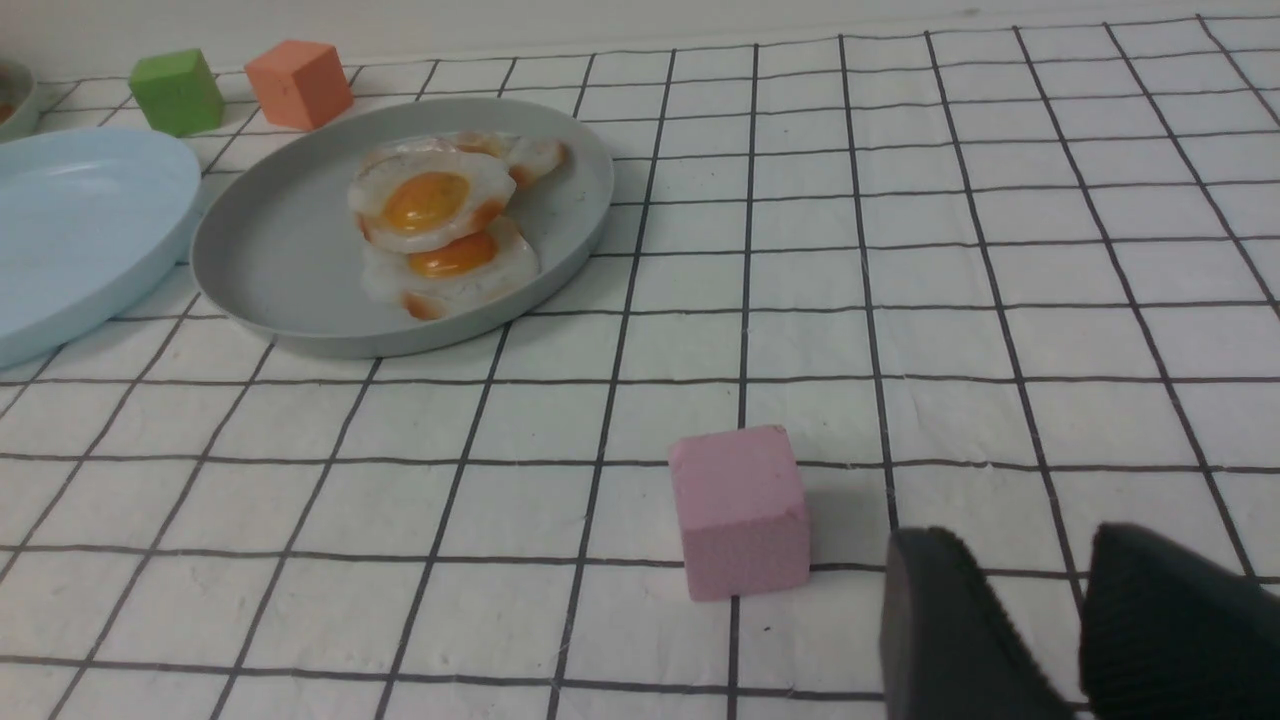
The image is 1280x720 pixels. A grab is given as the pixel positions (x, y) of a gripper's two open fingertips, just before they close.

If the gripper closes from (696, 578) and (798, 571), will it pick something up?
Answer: No

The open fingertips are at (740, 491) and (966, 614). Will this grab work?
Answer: No

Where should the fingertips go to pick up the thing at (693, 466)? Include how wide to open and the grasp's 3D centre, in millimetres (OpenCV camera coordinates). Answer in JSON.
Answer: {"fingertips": [[643, 546], [834, 519]], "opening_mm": 58, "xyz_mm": [24, 47, 272]}

